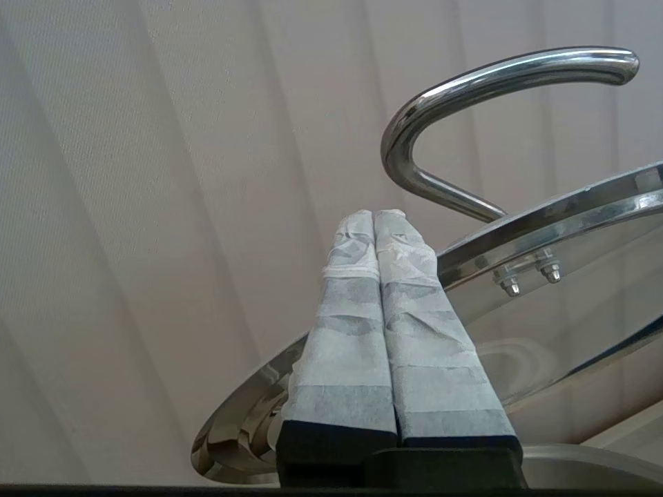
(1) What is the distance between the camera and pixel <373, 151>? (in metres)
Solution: 0.322 m
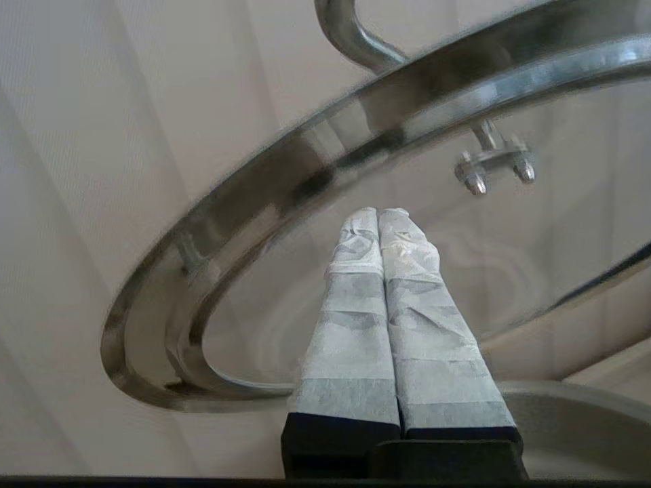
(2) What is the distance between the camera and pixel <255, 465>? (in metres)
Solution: 0.403 m
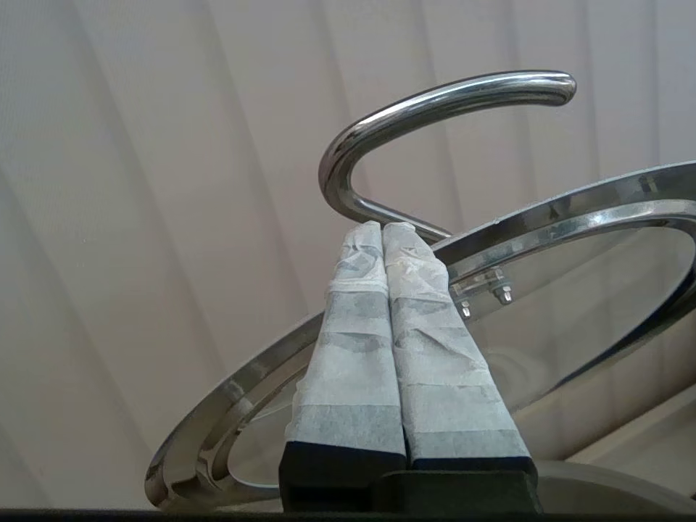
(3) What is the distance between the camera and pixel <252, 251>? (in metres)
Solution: 0.324 m
